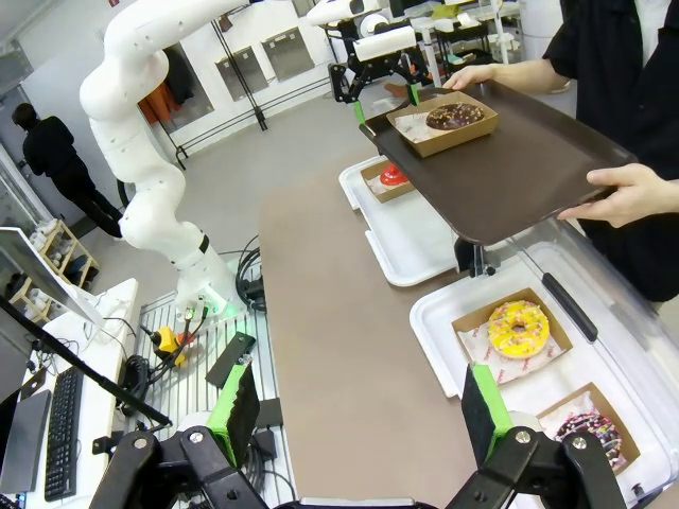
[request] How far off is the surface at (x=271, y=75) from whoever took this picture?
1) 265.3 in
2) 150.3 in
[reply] 2)
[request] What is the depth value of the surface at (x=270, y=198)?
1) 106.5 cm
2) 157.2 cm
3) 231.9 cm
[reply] 1)
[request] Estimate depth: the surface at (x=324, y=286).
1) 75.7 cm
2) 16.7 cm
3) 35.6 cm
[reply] 1)
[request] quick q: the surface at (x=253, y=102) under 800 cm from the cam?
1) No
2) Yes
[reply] 2)
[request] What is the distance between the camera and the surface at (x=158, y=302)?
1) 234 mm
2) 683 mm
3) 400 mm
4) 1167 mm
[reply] 4)
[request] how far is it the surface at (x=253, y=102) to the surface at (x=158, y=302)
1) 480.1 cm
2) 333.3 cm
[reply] 2)
